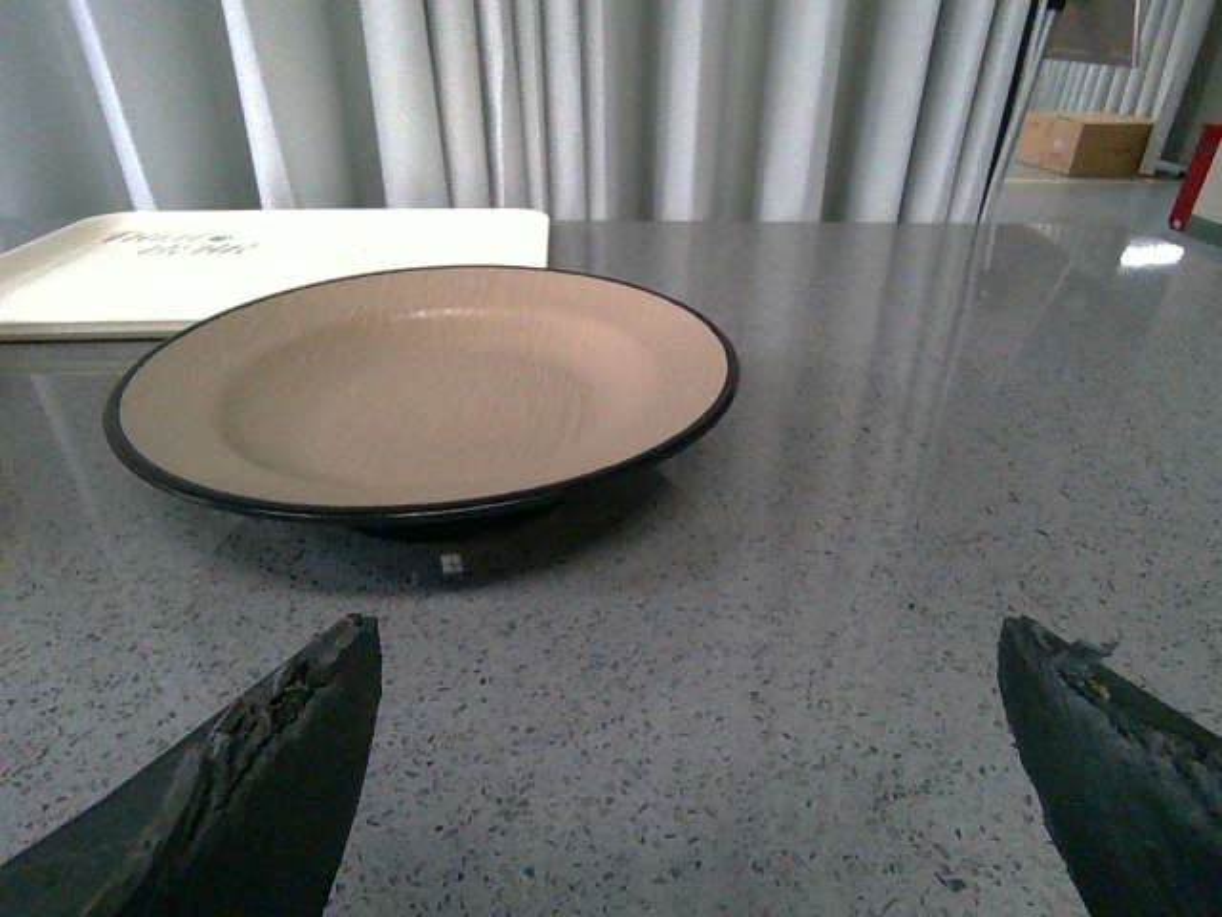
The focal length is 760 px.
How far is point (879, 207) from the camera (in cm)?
70.9
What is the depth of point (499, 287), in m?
0.367
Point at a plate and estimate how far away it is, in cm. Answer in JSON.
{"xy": [426, 392], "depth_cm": 32.6}
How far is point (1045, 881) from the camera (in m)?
0.164
